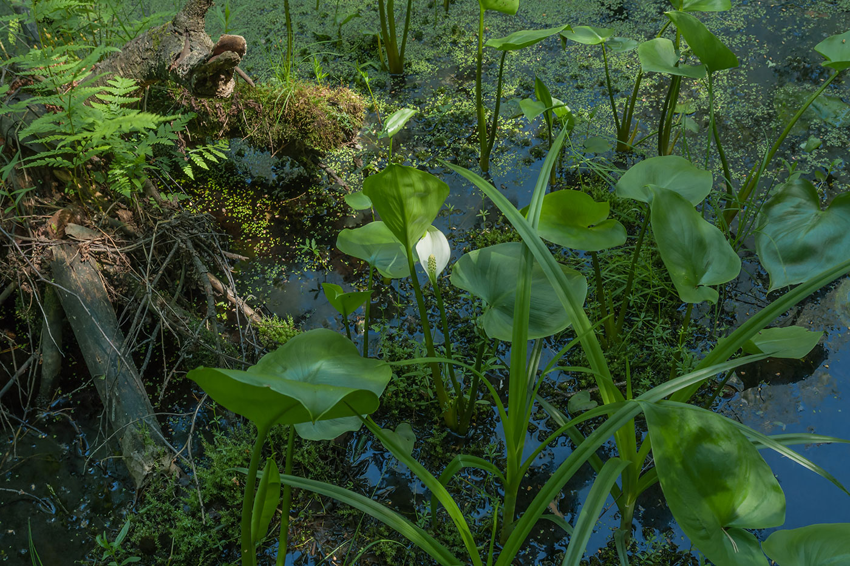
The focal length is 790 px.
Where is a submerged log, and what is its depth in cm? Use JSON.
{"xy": [108, 363], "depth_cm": 91.1}
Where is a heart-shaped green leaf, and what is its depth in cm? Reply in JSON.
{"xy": [300, 383], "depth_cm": 54.9}
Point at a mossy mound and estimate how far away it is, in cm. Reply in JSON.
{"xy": [280, 116], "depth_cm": 119.0}
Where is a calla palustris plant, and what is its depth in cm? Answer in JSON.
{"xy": [409, 225], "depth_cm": 73.6}
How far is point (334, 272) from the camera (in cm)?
111.6
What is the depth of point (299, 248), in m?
1.156
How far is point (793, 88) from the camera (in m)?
1.324
